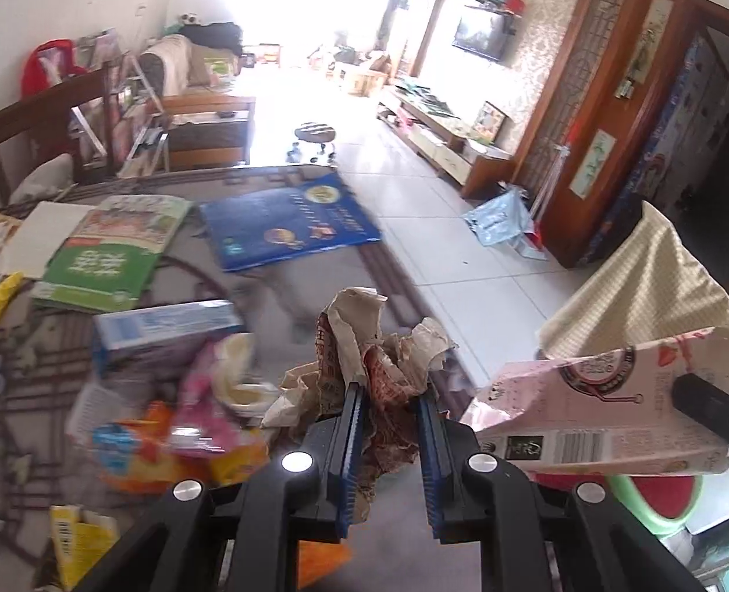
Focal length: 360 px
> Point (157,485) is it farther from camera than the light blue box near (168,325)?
No.
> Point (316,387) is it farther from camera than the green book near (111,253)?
No.
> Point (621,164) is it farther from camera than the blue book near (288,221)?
Yes.
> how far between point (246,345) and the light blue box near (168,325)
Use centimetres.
About 7.4 cm.
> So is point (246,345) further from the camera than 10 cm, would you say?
Yes.
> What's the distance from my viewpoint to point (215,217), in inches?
About 20.4 in.
